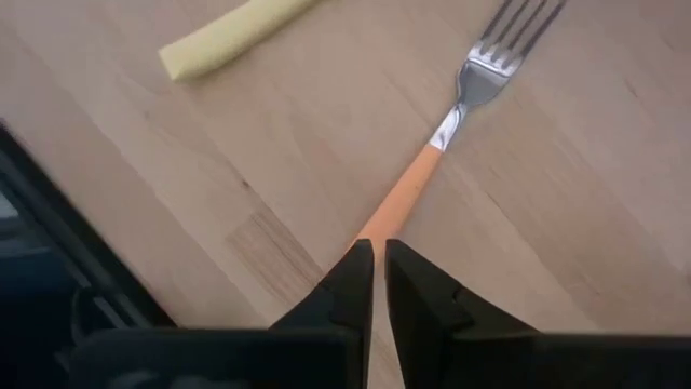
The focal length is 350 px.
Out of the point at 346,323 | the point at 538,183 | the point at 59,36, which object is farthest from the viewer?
the point at 59,36

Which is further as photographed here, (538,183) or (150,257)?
(150,257)

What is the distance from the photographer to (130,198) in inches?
7.99

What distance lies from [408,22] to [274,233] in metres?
0.130

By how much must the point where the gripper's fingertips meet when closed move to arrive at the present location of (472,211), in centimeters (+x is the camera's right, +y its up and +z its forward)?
(5.5, 1.0, 7.1)

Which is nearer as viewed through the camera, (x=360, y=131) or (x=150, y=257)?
(x=360, y=131)

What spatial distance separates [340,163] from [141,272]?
136 mm

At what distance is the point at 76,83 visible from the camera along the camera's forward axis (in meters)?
0.198

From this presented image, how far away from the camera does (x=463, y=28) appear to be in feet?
0.561

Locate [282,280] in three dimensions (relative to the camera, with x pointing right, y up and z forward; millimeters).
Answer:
(-35, -48, 197)

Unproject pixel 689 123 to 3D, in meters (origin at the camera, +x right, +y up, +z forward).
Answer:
(0.162, 0.033, 0.163)

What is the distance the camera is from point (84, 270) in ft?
0.680

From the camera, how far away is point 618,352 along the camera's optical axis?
0.035m

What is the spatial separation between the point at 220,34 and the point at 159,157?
7.7 centimetres

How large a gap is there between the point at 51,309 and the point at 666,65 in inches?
14.12

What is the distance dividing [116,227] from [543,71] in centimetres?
24.8

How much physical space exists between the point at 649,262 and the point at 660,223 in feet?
0.065

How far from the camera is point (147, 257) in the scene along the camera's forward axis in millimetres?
206

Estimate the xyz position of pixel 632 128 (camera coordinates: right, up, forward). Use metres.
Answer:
(0.138, 0.032, 0.167)

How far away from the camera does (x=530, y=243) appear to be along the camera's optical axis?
0.585 ft

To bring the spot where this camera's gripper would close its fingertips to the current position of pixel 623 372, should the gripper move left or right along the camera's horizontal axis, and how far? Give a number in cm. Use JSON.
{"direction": "right", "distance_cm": 1.8}

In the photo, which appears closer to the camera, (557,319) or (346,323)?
(346,323)

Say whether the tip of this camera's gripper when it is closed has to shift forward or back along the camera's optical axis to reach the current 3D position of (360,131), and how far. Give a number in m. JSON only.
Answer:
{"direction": "forward", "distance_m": 0.073}

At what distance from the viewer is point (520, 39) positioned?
168 mm

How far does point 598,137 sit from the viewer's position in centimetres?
16.9

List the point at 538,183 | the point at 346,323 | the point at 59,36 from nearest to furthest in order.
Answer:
the point at 346,323 < the point at 538,183 < the point at 59,36

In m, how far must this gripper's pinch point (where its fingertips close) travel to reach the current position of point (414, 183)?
0.079
